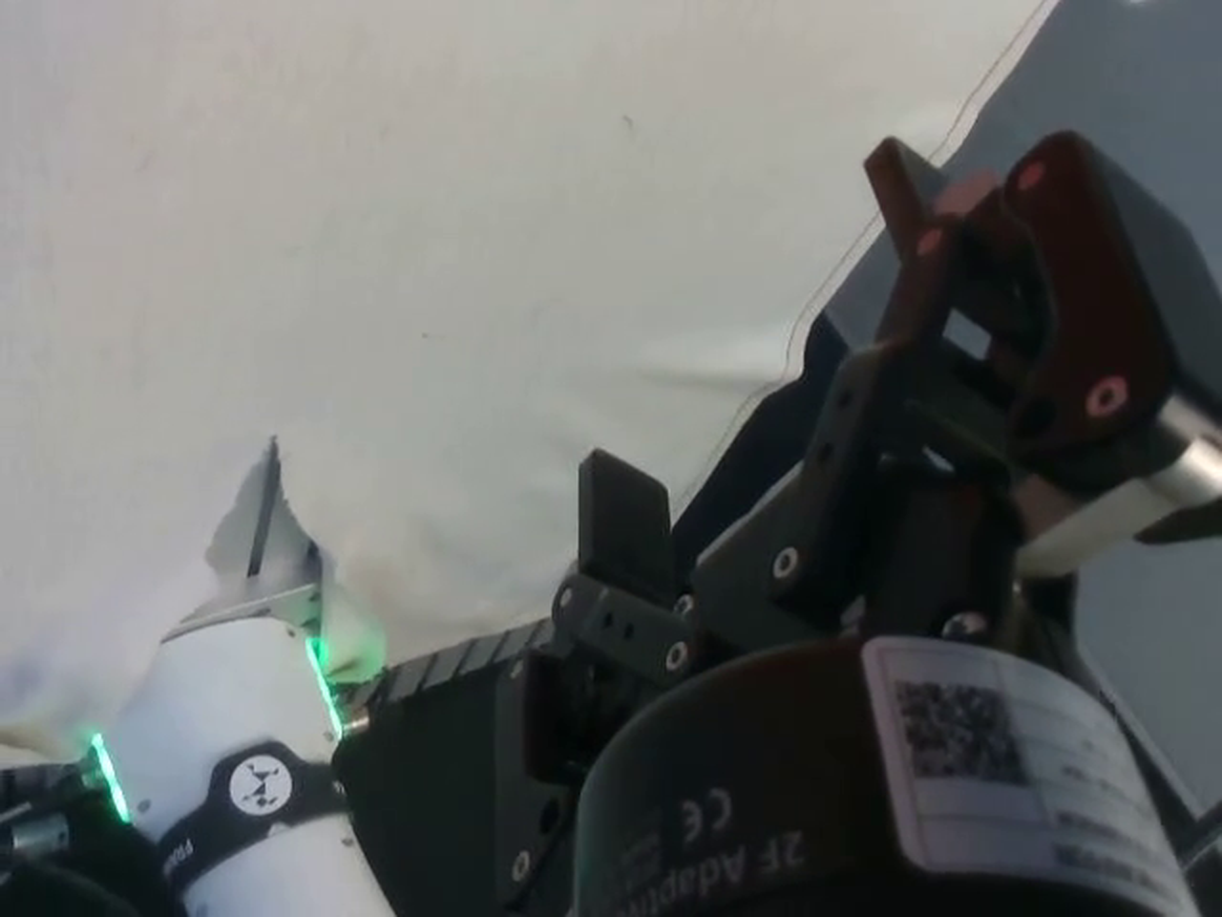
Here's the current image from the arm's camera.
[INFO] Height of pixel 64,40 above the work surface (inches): 0
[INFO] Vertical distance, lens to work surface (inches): 14
